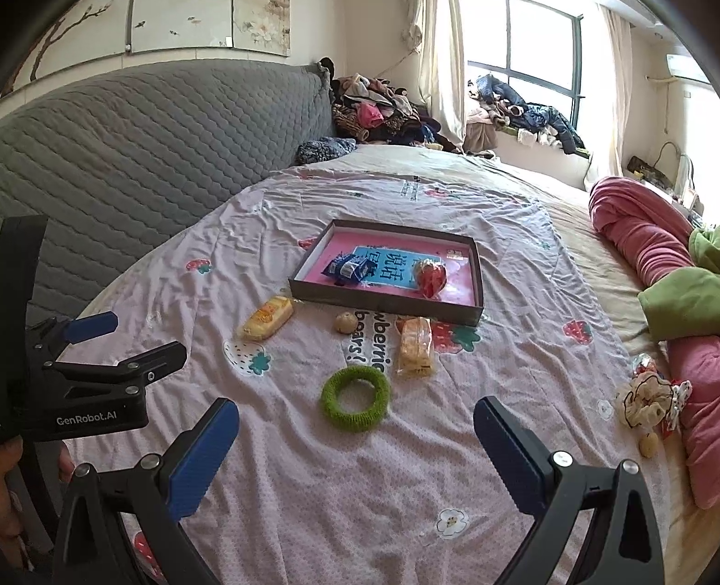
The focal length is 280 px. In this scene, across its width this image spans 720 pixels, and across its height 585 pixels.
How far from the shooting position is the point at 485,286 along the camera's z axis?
47.5 centimetres

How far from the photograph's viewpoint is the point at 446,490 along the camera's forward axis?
20.8cm

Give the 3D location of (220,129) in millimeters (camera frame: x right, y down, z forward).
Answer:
(-490, -594, 798)

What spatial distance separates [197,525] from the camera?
16.8 cm

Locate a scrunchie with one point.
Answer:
(647,401)

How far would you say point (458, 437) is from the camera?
0.833 ft

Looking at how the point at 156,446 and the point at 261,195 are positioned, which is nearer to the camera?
the point at 156,446

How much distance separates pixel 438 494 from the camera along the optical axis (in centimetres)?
20.5

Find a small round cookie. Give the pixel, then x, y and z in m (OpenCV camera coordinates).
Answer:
(345,322), at (-0.020, 0.041, 0.392)

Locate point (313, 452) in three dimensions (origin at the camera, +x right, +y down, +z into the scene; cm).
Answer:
(-4.6, 15.6, 24.2)

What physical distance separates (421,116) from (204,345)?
237.1 cm

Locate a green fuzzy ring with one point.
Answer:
(355,399)

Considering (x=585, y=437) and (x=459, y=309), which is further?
(x=459, y=309)

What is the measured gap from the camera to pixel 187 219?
2.413 feet

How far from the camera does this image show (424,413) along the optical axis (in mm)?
281

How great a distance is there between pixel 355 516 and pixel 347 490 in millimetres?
27

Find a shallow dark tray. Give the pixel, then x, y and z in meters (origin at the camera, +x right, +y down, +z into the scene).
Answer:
[384, 305], at (0.037, 0.020, 0.423)

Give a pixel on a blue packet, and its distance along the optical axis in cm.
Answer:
(346,268), 46.6 cm

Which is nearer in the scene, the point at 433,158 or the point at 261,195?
the point at 261,195

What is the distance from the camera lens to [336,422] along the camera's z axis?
262 mm

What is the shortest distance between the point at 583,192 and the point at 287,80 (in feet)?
5.825

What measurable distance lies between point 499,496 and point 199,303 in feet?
1.648

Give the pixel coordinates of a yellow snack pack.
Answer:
(266,319)
